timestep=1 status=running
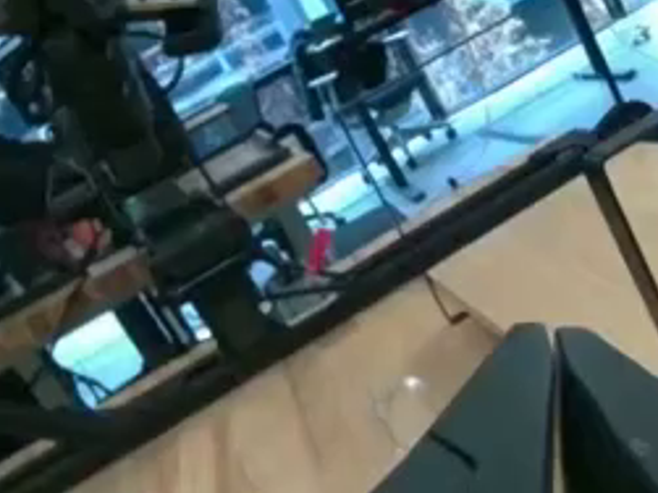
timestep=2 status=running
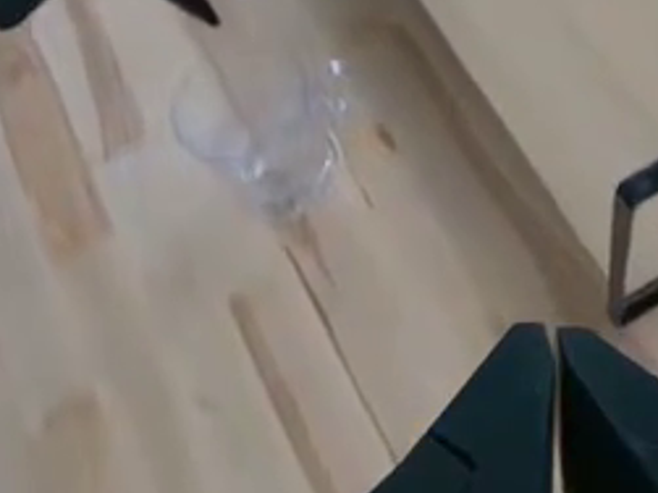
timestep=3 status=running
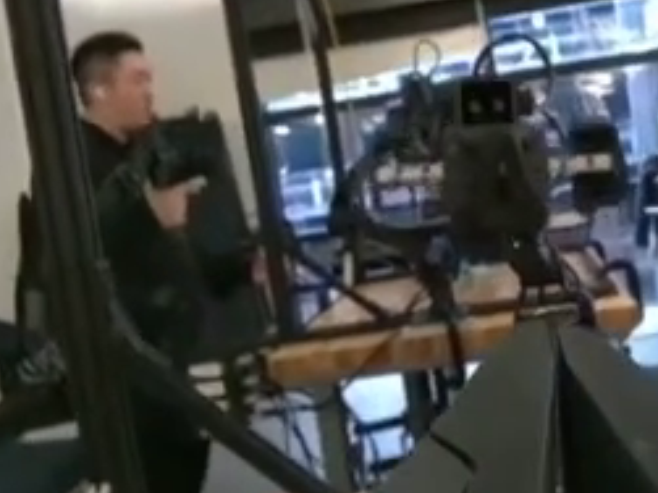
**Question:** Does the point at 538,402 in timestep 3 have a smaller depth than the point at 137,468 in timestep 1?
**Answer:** Yes.

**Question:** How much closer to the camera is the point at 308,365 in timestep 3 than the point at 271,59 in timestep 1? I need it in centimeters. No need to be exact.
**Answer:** 283 cm.

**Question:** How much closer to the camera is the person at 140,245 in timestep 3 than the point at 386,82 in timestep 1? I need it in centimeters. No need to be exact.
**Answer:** 253 cm.

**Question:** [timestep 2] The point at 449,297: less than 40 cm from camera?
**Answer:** No.

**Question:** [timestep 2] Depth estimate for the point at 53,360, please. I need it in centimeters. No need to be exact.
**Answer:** ~53 cm.

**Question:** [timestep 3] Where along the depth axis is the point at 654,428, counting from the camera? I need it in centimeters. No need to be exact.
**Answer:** ~7 cm.

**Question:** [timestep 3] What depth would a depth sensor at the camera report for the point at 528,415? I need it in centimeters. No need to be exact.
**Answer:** ~8 cm.

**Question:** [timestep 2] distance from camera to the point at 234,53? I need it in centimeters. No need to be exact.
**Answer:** ~58 cm.

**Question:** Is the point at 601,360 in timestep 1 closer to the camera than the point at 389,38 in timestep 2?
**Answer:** Yes.

